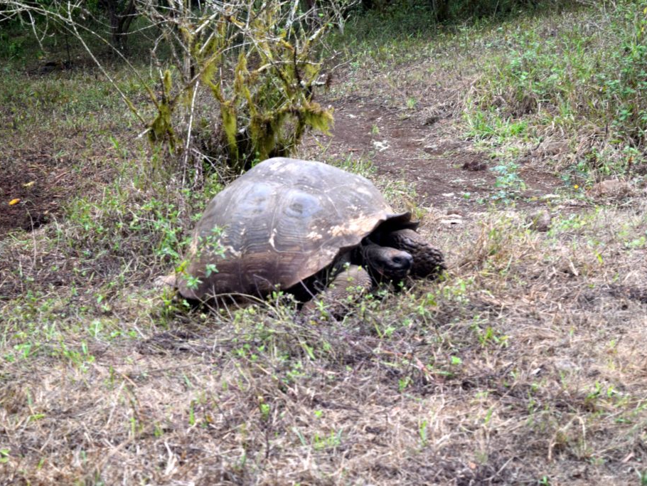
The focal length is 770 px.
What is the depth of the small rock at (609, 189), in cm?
645.3
